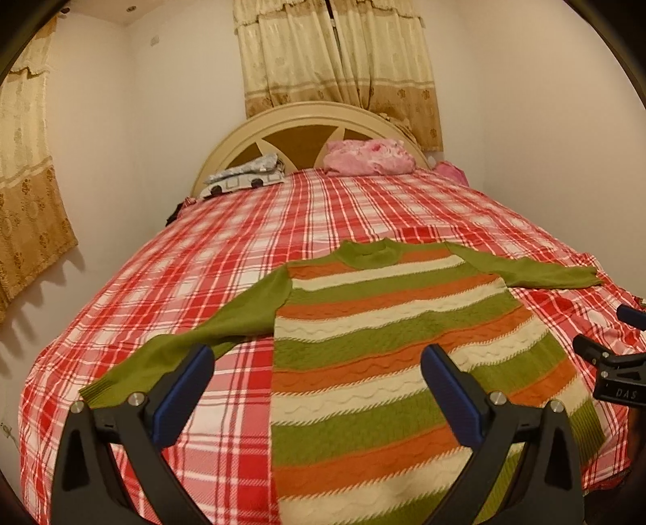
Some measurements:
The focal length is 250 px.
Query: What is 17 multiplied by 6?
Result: It is 102.
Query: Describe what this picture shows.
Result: A striped green, orange and cream long-sleeved garment is spread out on a bed with a red and white plaid cover, with black gripper jaws in the foreground.
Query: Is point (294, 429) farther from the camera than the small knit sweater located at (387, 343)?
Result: no
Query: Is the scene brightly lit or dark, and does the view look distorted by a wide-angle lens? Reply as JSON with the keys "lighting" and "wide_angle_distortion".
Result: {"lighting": "bright", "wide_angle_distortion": true}
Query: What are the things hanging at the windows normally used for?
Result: Curtains are used to block light and give privacy.
